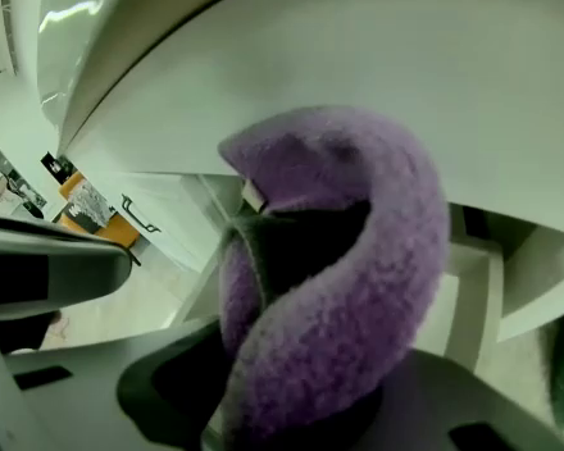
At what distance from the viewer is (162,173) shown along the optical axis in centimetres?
17.2

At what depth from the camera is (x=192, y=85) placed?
0.248 feet

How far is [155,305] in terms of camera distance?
2.664ft

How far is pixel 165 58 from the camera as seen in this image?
0.065m

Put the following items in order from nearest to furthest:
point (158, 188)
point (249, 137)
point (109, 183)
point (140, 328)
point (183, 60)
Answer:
point (183, 60) → point (249, 137) → point (158, 188) → point (109, 183) → point (140, 328)

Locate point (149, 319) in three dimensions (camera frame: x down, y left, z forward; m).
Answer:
(0.477, 0.640, 0.771)

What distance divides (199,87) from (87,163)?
455 mm

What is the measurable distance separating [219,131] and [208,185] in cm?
9.3

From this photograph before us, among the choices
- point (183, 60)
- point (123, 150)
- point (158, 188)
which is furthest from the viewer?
point (158, 188)

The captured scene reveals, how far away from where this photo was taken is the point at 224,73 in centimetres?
6.7

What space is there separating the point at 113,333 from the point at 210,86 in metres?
1.288

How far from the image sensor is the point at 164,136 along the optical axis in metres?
0.118

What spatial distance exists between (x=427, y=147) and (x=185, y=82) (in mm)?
115

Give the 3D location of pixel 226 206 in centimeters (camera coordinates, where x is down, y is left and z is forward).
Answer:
(-2.1, 6.2, 20.8)

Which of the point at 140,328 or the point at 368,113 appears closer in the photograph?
the point at 368,113

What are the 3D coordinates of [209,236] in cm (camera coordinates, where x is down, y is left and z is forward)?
(1.5, 9.8, 25.0)

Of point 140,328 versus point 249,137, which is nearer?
point 249,137

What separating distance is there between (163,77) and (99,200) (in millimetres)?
1019

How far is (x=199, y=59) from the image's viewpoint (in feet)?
0.208

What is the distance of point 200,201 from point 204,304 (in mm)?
104

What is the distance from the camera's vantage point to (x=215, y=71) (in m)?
0.067

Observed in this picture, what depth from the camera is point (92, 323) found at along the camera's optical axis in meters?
0.795

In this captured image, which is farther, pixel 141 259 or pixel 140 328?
pixel 141 259
